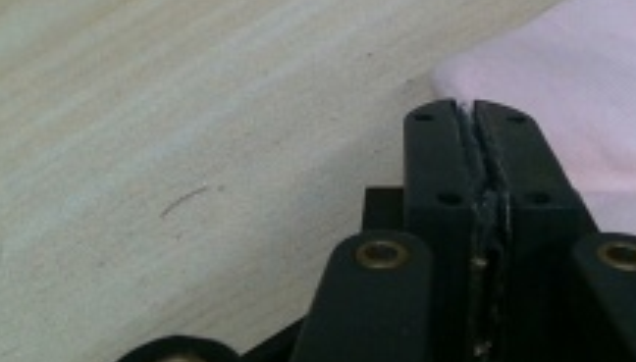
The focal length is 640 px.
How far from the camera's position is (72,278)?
4.67 inches

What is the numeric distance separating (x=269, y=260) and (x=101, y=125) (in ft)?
0.138

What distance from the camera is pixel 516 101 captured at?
0.107 metres

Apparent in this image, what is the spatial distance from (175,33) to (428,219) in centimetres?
8.2

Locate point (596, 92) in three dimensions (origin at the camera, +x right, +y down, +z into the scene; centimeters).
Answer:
(5.0, -1.6, 10.7)

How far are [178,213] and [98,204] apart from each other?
14 mm

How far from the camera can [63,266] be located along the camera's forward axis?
11.9 centimetres

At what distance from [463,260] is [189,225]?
0.203 feet

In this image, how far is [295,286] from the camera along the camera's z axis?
0.116 metres

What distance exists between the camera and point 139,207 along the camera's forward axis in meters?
0.122

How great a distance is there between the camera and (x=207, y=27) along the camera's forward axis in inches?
5.27

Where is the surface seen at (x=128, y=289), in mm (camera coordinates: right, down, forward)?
(-32, 18, 118)

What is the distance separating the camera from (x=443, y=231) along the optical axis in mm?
72

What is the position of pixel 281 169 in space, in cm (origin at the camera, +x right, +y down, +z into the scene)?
(-0.6, -0.2, 12.3)

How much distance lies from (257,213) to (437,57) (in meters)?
0.048

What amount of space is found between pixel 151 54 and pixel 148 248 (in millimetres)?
40

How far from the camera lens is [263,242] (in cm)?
11.9

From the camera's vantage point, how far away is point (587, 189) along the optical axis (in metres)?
0.102
